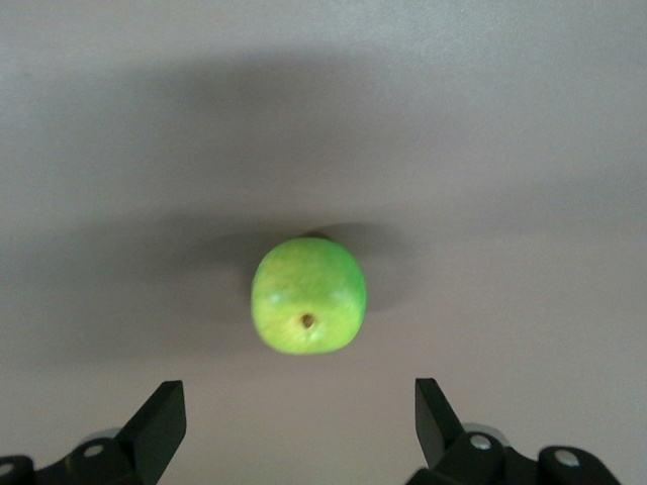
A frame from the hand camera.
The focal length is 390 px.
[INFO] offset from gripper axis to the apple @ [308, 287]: 0.001 m to the right, then 0.024 m up.
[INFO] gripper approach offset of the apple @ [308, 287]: 0.079 m.
